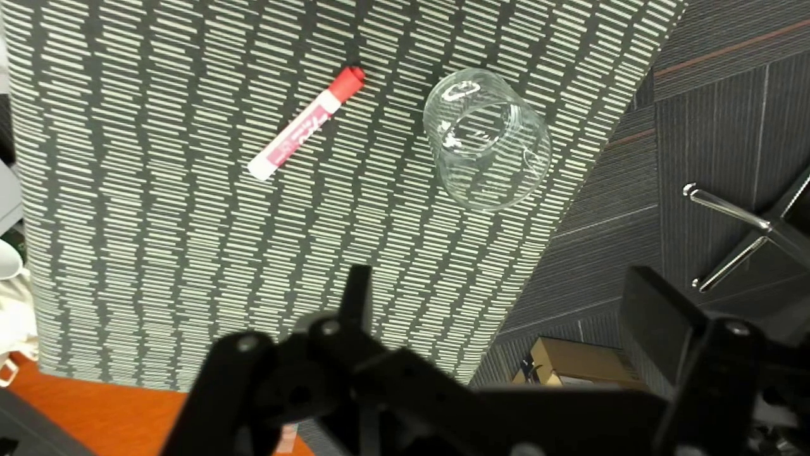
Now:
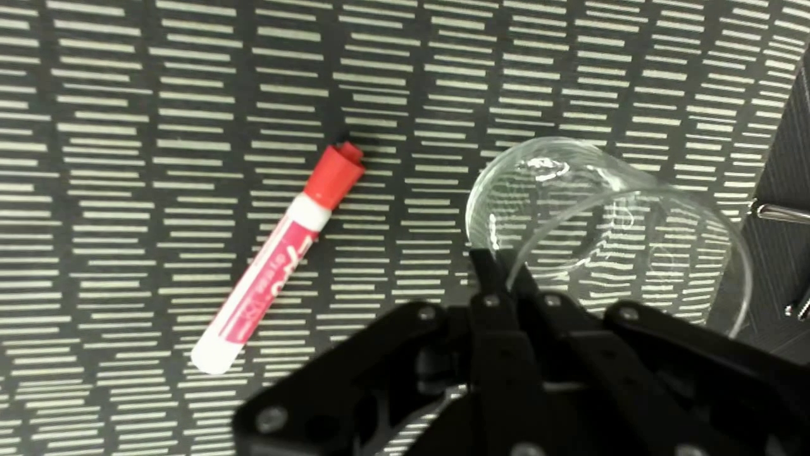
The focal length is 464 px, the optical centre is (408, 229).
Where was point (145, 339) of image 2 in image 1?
[222, 152]
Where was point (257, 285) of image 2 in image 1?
[292, 135]
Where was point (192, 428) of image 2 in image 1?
[236, 211]
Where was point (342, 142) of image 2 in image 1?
[355, 66]
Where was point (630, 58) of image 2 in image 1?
[531, 55]
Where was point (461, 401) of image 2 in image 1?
on the gripper
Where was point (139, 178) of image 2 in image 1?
[240, 59]
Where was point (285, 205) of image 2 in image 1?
[315, 94]
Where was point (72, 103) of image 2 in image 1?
[215, 10]
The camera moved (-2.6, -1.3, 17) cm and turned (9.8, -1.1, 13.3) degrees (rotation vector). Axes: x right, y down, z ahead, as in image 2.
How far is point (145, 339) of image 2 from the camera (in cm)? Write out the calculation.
In image 1: (222, 152)
Lens distortion: small
Corrected for the turn = (222, 152) rotated by (-9.8, 1.1, -13.3) degrees = (230, 275)
Shift in x = 230 − 145 = 85 px
Pixels from centre = 230 − 408 = -178 px
Depth = (focal length × move right − pixels from centre × move ahead) ÷ shift = (464 × (-2.6) − (-178) × 17) ÷ 85 = (-1206.4 − (-3026)) ÷ 85 = 1819.6 ÷ 85 = 21.4 cm
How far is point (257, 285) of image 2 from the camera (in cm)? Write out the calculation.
In image 1: (292, 135)
Lens distortion: small
Corrected for the turn = (292, 135) rotated by (-9.8, 1.1, -13.3) degrees = (294, 243)
Shift in y = 243 − 285 = -42 px
Pixels from centre = 243 − 229 = 14 px
Depth = (focal length × move down − pixels from centre × move ahead) ÷ shift = (464 × (-1.3) − 14 × 17) ÷ (-42) = (-603.2 − 238) ÷ (-42) = -841.2 ÷ (-42) = 20.0 cm
